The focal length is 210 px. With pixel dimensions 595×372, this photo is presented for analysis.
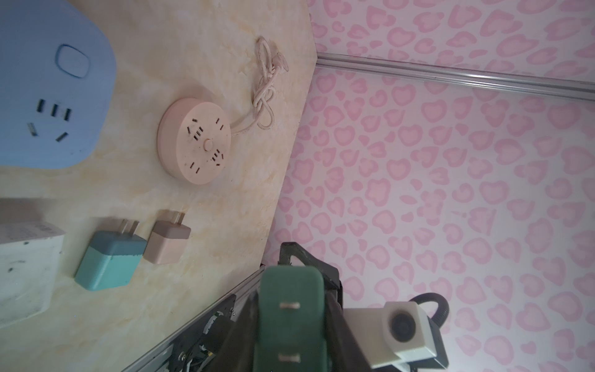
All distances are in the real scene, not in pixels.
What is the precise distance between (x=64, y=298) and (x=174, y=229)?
0.105 metres

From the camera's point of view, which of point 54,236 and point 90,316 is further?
point 90,316

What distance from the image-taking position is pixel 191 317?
1.288ft

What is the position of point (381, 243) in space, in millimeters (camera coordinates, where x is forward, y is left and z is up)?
(678, -300, -176)

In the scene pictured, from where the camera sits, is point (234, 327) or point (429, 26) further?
point (429, 26)

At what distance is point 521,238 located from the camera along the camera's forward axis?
591 mm

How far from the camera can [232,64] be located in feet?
1.052

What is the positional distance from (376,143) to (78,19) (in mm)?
715

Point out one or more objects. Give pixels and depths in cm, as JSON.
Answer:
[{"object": "round pink socket", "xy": [194, 143], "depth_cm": 25.1}, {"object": "blue power strip", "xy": [48, 96], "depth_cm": 12.8}]

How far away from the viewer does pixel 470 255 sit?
0.618 m

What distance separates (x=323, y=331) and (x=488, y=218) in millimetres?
784

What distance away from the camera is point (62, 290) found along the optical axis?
0.613 feet

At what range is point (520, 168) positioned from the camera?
59.9cm

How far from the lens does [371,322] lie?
0.608 ft

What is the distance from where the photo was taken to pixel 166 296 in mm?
315

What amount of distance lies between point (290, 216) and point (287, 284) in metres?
0.679

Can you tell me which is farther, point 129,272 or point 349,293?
point 349,293

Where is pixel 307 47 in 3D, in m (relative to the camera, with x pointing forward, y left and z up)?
(0.605, -0.052, 0.377)
